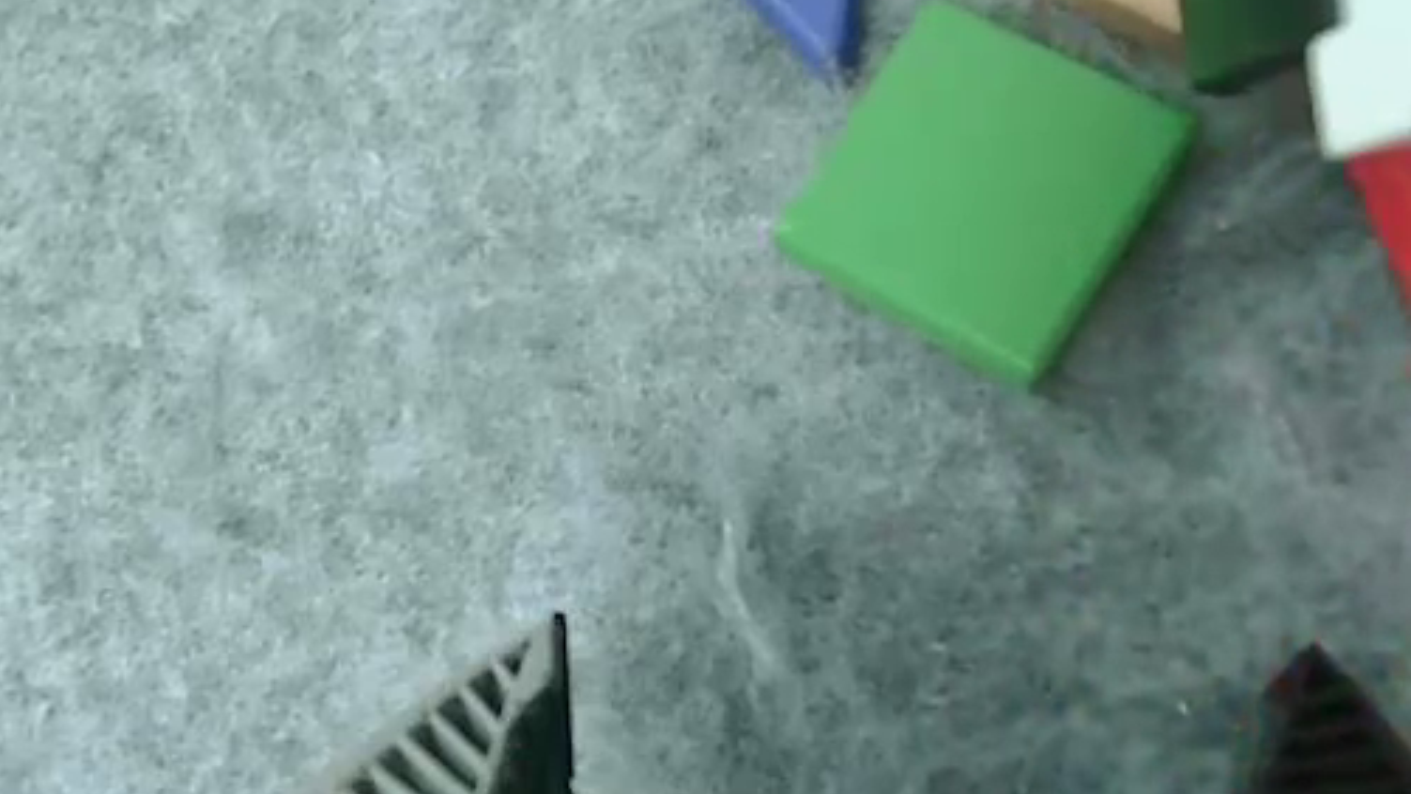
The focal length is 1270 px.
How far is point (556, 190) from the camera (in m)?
0.168
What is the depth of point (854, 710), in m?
0.147
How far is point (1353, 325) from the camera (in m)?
0.141
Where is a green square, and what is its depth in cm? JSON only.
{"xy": [987, 184], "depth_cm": 14.4}
